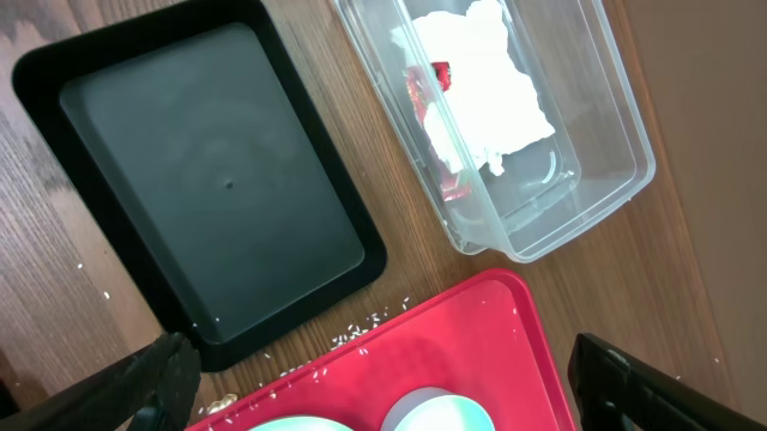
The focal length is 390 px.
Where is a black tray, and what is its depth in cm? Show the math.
Position in the image: (165, 101)
Edges: (124, 23), (302, 321)
Size in the image = sqrt((302 - 124)^2 + (321 - 23)^2) = 347 px
Actual size: about 28.9 cm
Depth = focal length * actual size / size in the image = 390 * 28.9 / 347 = 32.5 cm
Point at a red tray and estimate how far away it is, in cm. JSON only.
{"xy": [464, 346], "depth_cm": 42.1}
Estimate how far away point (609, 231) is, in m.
0.490
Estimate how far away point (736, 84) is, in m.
0.567
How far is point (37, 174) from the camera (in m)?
0.300
